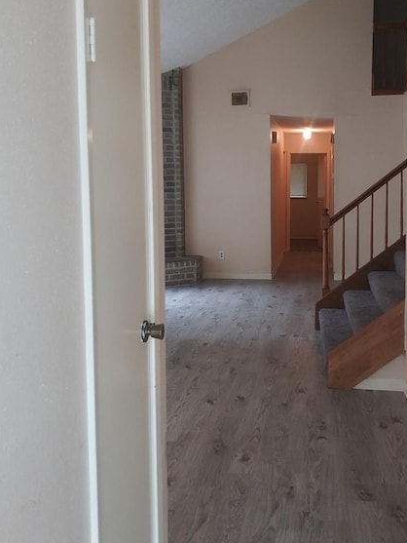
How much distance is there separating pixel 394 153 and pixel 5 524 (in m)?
6.95

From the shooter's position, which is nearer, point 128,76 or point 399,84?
point 128,76

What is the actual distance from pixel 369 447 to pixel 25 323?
2516 mm

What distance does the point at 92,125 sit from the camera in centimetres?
109

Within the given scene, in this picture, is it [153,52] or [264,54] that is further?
[264,54]

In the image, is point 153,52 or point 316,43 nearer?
point 153,52

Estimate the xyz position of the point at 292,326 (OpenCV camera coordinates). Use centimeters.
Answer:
(89, 54, 528)

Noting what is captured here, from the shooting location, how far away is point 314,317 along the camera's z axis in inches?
206

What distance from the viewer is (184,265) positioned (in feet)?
24.4

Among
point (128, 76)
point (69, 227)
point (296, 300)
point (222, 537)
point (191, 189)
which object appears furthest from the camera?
point (191, 189)

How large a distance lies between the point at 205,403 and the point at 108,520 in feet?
7.67

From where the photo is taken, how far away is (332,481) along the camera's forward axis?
2.61m

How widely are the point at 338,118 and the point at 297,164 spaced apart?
4511 mm

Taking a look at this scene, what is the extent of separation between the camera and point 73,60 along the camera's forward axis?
992 millimetres

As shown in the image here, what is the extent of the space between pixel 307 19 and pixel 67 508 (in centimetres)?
722

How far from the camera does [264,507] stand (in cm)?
243

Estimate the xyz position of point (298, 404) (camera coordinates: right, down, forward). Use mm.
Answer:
(625, 860, 3492)

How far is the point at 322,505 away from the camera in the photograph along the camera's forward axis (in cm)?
243

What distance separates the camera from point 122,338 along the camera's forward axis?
1337 millimetres

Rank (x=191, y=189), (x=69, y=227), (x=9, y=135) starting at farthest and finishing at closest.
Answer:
(x=191, y=189) → (x=69, y=227) → (x=9, y=135)

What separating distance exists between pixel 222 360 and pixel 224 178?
3.81 meters

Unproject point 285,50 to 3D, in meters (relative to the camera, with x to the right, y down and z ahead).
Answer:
(1.14, -3.07, 7.02)

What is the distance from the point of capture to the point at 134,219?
143cm
